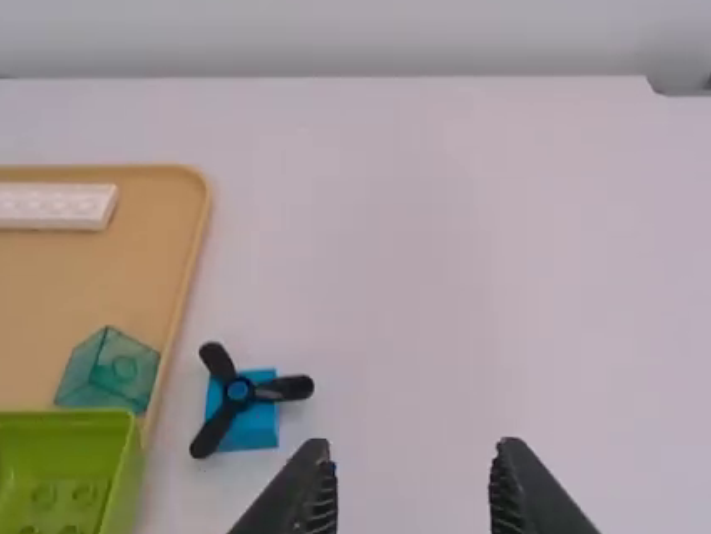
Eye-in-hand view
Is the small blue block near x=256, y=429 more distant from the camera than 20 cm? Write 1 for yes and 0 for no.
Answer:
1
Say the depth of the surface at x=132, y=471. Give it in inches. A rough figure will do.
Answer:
Roughly 11 in from the viewpoint.
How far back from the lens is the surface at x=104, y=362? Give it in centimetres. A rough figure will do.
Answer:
31 cm or so.
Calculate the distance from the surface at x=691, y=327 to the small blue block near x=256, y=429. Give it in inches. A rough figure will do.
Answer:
My estimate is 9 in.
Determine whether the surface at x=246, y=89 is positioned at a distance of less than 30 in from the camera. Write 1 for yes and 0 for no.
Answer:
1
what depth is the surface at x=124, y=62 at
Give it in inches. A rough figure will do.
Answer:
It's about 22 in away.
